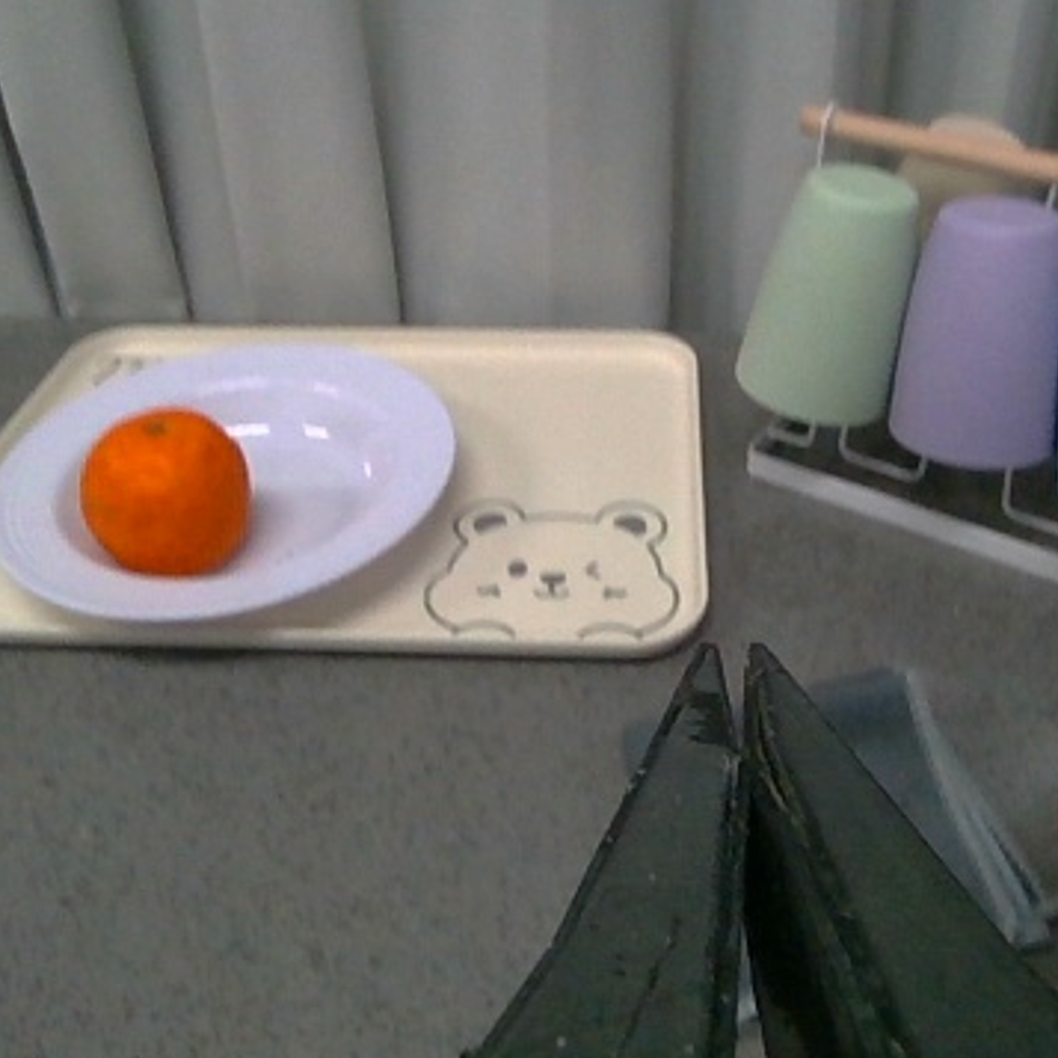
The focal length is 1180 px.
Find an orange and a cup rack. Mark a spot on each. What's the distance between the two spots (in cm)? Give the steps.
Orange: pixel (164, 478), depth ≈ 52.3 cm
Cup rack: pixel (1006, 517), depth ≈ 59.0 cm
Offset in the image plane ≈ 39.7 cm
Depth offset = 59.0 - 52.3 = 6.7 cm
Total distance = sqrt(offset in the image plane^2 + depth offset^2) = sqrt(39.7^2 + 6.7^2) = 40.3 cm
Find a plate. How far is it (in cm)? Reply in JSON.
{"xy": [348, 443], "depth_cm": 65.9}
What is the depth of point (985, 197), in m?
0.556
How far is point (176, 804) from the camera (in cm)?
45.0
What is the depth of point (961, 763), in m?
0.463
